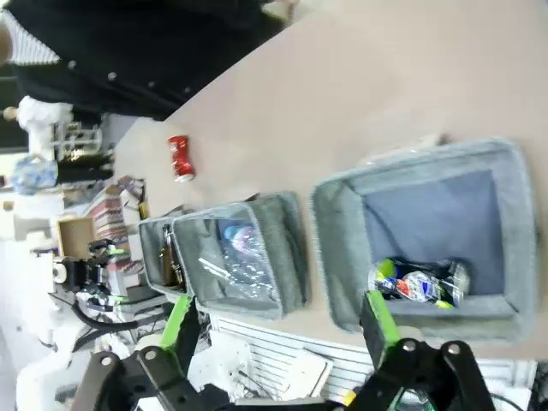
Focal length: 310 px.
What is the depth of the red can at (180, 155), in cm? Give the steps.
True size ≈ 12.4 cm
Endpoints: (177, 136), (186, 181)
Apparent size = √((186 − 177)² + (181 − 136)²) = 46 px
Distance = focal length × true size ÷ apparent size = 310 × 12.4 ÷ 46 = 83.6 cm
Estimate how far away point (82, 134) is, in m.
3.843
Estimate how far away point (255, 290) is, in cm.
65.0
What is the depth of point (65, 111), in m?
3.278
